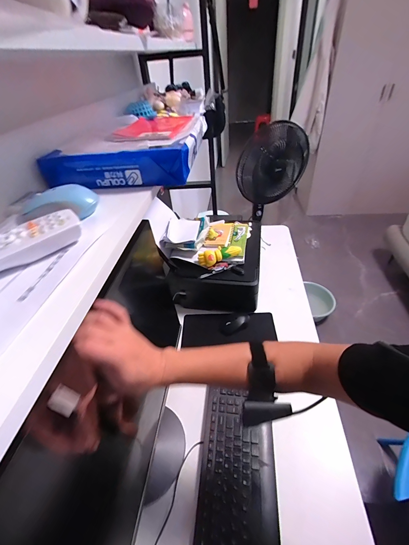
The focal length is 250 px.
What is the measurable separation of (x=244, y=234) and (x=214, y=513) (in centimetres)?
74.8

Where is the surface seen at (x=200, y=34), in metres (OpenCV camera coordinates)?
(-0.013, -0.783, 0.836)

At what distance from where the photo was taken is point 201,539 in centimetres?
44.4

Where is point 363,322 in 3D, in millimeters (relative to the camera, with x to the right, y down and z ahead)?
(1023, 323, 1635)

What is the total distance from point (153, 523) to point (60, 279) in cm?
52.5

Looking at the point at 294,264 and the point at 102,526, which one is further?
the point at 294,264

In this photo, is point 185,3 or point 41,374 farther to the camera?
point 185,3

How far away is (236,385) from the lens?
350 mm

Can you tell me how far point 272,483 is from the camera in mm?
506

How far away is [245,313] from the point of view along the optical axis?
847mm

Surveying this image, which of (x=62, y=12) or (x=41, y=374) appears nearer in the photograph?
(x=41, y=374)

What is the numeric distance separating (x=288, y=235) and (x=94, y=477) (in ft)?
3.583

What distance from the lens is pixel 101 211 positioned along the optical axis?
1.053 feet

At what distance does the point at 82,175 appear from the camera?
0.368m

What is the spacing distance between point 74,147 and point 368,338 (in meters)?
1.816

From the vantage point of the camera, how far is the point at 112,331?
12.30 inches

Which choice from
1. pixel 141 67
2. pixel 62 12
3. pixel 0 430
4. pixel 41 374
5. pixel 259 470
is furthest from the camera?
pixel 141 67

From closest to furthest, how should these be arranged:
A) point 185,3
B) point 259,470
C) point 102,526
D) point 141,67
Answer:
point 102,526
point 259,470
point 185,3
point 141,67

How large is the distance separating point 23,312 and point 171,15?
0.965m

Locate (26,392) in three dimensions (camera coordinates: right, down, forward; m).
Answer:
(-0.113, 0.076, 0.161)

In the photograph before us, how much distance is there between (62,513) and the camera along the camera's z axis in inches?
17.32

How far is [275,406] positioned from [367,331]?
1572 millimetres

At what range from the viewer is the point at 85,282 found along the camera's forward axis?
223 millimetres
